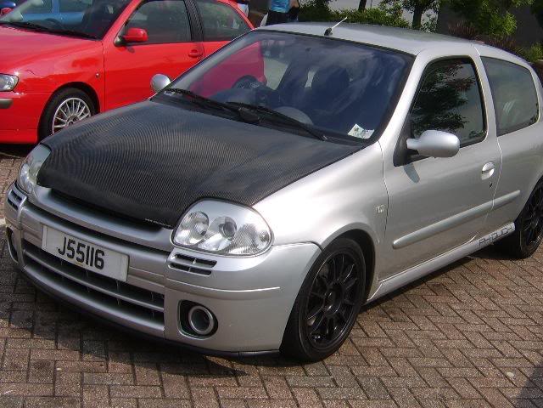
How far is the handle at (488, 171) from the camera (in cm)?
415.1
